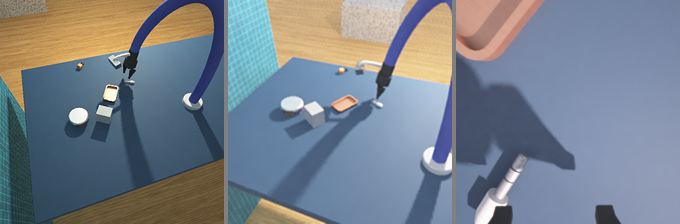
the plug @ 500,192 range from camera (centimetres): 12.4
point-to-point distance the plug @ 500,192–pixel 677,93 (centimetres): 11.0
camera depth of pixel 677,93 (centimetres): 12.3
